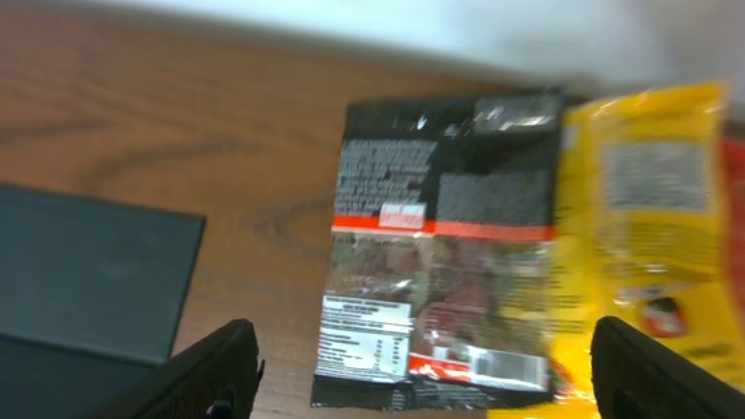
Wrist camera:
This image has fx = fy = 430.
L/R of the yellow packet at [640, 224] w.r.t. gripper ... right
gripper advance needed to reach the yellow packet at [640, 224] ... 90 mm
